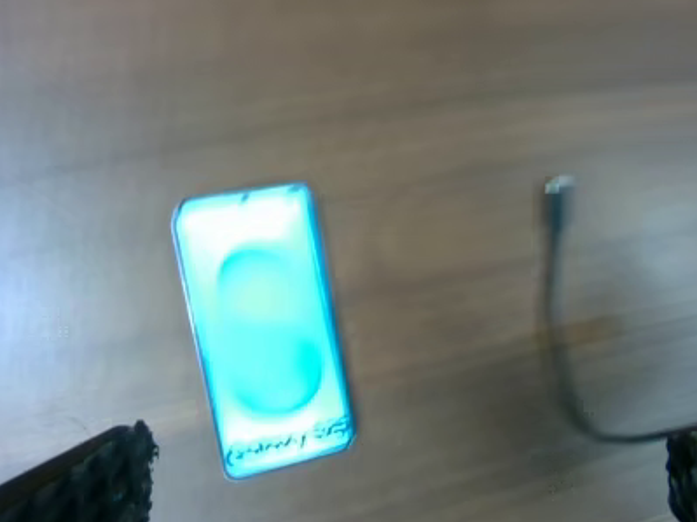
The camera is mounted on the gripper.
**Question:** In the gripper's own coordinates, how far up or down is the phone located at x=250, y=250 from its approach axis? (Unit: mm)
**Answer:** You'd move 57 mm down.

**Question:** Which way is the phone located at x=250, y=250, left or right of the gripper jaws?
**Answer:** Left.

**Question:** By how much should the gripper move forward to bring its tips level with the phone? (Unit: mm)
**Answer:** Something like 201 mm.

